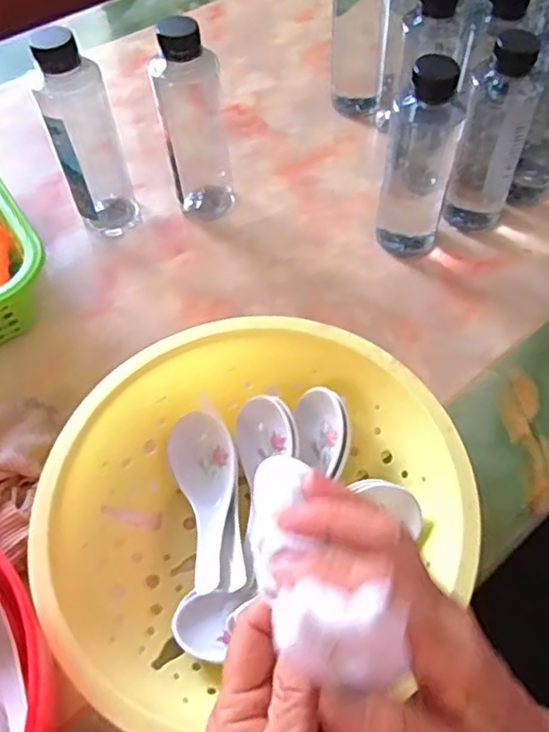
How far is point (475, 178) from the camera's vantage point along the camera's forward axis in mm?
543

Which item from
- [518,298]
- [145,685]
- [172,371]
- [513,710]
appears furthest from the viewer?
[518,298]

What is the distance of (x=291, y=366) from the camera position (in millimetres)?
456

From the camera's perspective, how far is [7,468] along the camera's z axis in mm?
432

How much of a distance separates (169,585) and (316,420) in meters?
0.142

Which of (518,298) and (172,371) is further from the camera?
(518,298)

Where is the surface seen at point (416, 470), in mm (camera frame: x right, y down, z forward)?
(93, 68, 416)

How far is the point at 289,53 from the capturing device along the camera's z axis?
718mm

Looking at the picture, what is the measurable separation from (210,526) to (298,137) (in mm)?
411

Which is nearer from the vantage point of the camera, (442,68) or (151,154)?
(442,68)

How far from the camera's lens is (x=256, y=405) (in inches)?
17.79

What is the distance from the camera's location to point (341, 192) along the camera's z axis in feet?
1.958

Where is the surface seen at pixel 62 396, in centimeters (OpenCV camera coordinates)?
(-15.6, 2.1, 48.0)

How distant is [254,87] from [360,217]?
225 mm

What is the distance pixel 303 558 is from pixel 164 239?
0.386 meters

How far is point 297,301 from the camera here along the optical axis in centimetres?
52.5

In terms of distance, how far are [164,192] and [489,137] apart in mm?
305

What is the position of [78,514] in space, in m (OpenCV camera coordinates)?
(-0.118, 0.089, 0.398)

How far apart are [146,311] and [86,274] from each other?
71 millimetres

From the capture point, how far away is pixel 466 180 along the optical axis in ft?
1.794

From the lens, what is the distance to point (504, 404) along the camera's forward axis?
0.468 metres

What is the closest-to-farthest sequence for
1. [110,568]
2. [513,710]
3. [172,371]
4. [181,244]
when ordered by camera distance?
[513,710]
[110,568]
[172,371]
[181,244]
